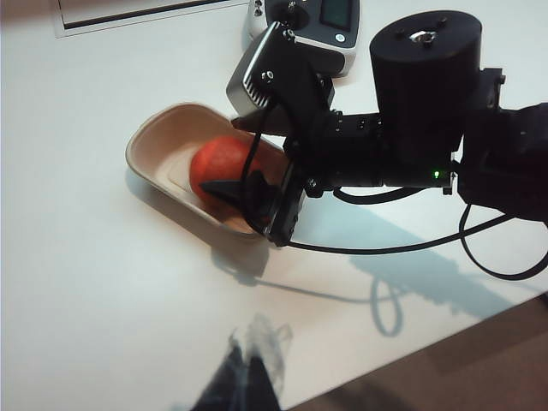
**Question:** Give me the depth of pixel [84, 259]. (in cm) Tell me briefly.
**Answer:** Pixel [84, 259] has a depth from the camera of 38.9 cm.

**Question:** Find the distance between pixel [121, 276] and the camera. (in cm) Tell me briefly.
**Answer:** The depth of pixel [121, 276] is 38.2 cm.

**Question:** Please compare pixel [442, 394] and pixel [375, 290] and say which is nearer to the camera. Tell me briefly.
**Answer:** Pixel [442, 394] and pixel [375, 290] differ in depth, and the closer of them is pixel [375, 290].

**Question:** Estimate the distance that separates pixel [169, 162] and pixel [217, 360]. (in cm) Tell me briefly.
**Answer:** Between pixel [169, 162] and pixel [217, 360], the distance is 22.6 cm.

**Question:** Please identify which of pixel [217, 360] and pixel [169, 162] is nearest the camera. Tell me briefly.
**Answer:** Measured from the camera, the closer of pixel [217, 360] and pixel [169, 162] is pixel [217, 360].

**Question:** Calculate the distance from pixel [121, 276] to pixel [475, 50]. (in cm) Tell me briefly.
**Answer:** As the crow flies, pixel [121, 276] to pixel [475, 50] is 34.8 cm.

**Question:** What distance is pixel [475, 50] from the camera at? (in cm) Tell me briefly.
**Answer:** From where the picture was taken, pixel [475, 50] is about 21.5 cm away.

